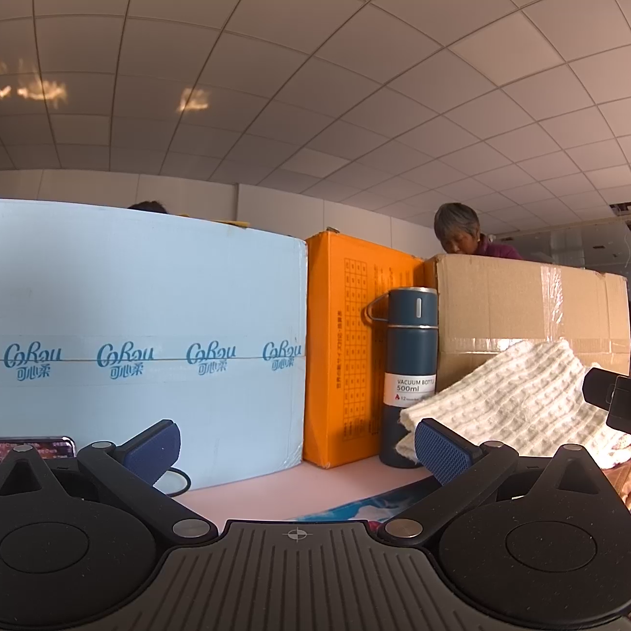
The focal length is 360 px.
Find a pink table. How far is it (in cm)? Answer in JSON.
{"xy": [278, 490], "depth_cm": 35.4}
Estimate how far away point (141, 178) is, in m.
3.497
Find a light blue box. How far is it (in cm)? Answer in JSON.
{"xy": [104, 340], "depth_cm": 28.2}
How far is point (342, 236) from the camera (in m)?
0.432
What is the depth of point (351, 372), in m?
0.436
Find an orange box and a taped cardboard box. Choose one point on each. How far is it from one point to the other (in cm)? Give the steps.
Orange box: pixel (341, 364), depth ≈ 42.8 cm
Taped cardboard box: pixel (531, 311), depth ≈ 46.4 cm
Offset across the image ≈ 30.7 cm
Depth offset = 46.4 − 42.8 = 3.6 cm
Total distance = √(offset across the image² + depth offset²) = √(30.7² + 3.6²) = 30.9 cm
